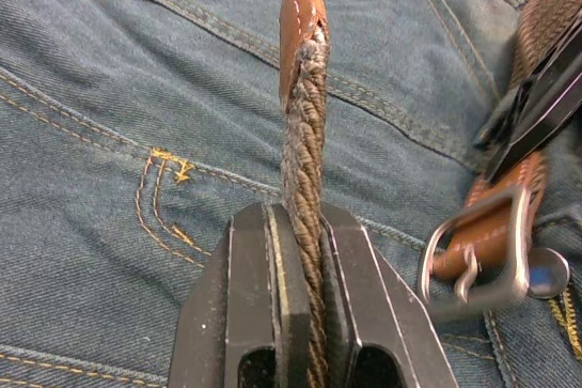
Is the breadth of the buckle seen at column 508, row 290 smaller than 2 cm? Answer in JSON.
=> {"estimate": false}
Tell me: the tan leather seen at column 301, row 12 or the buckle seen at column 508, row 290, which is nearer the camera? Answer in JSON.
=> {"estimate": "tan leather"}
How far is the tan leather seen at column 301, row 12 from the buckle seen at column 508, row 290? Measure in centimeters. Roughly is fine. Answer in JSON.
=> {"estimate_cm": 10}
